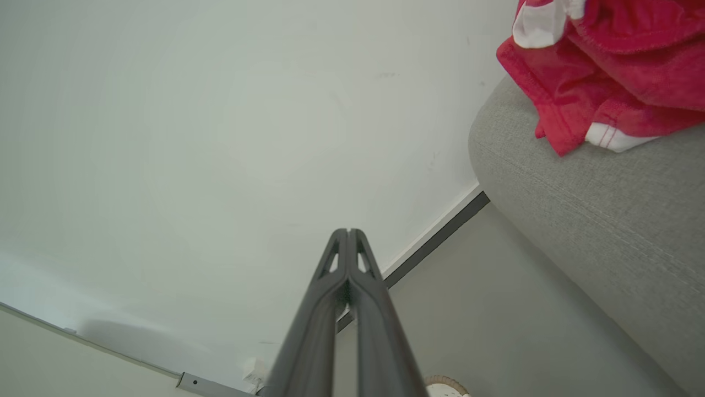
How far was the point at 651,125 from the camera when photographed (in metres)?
0.158

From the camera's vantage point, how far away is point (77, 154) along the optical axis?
1.934 feet

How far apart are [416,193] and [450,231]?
0.165 meters

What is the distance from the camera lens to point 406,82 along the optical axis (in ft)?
1.869

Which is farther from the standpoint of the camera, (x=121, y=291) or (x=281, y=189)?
(x=121, y=291)

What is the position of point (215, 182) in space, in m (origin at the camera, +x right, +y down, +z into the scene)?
(-0.333, -0.091, 0.654)

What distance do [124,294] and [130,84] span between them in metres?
0.637

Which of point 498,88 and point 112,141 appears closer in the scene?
point 498,88

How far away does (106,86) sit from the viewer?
528 mm

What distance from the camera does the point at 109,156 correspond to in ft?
1.970

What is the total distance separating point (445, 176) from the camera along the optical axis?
0.687 metres

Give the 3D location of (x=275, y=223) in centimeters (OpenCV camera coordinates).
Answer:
(-20.6, 1.0, 72.3)

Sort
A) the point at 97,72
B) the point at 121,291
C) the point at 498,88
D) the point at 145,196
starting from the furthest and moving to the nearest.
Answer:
the point at 121,291 → the point at 145,196 → the point at 97,72 → the point at 498,88

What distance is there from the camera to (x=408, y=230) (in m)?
0.764

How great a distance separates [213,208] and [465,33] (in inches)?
27.33

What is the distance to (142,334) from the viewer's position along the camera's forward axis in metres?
0.917

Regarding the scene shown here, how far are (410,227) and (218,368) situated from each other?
0.921m

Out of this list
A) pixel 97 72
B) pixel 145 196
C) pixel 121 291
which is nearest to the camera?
pixel 97 72

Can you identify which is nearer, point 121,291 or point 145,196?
point 145,196

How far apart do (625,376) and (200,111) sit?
868 millimetres

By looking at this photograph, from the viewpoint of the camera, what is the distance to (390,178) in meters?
0.680

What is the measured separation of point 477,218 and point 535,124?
1.634 feet

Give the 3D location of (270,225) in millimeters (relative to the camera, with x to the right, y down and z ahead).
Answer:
(-222, 16, 726)
